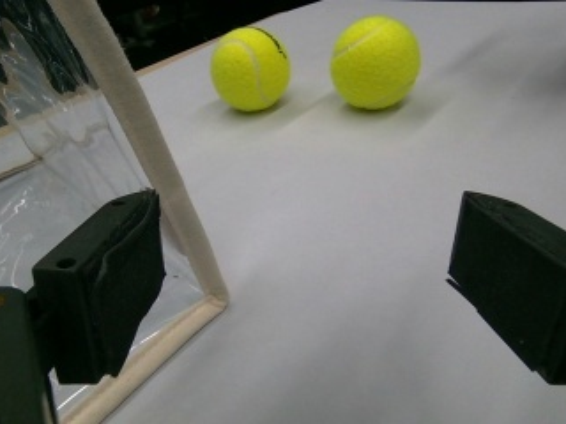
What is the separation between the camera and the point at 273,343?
15.4 centimetres

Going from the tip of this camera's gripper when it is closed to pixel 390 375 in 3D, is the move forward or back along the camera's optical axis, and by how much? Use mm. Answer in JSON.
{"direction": "forward", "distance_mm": 25}

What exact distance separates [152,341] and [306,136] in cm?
18.8

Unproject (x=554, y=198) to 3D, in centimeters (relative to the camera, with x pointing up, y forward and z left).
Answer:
(0.7, 20.2, -14.4)

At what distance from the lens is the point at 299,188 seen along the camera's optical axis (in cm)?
23.8

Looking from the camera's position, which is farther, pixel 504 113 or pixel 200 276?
pixel 504 113

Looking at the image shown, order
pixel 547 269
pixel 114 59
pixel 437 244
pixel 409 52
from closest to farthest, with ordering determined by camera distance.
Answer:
pixel 547 269, pixel 114 59, pixel 437 244, pixel 409 52

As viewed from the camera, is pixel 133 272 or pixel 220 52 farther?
pixel 220 52

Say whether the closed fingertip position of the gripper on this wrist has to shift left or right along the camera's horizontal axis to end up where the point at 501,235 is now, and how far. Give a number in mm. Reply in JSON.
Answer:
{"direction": "right", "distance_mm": 36}

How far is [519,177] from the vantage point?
220 mm

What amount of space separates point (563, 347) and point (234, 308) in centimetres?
12.6

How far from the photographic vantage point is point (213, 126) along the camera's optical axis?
322 mm

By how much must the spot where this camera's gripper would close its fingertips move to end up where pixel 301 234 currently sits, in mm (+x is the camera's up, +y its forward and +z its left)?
(-5, 91, 0)

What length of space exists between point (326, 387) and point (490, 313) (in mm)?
72

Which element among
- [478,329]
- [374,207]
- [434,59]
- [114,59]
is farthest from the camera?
[434,59]

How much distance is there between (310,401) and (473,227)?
0.085 m

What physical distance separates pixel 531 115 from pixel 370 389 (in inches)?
9.55

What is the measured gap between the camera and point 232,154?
0.919 feet

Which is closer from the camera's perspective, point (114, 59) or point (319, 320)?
point (114, 59)

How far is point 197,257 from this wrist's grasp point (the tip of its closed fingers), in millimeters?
63

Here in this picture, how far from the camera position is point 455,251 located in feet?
0.318

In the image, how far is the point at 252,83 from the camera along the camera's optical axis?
298 millimetres

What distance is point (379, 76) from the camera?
27.0 centimetres

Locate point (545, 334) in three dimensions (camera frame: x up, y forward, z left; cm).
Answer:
(-2.3, 7.1, -4.9)

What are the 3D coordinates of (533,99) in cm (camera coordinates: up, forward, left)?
(8.7, 29.4, -19.3)

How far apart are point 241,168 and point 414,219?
0.121 metres

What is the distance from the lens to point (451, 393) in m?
0.131
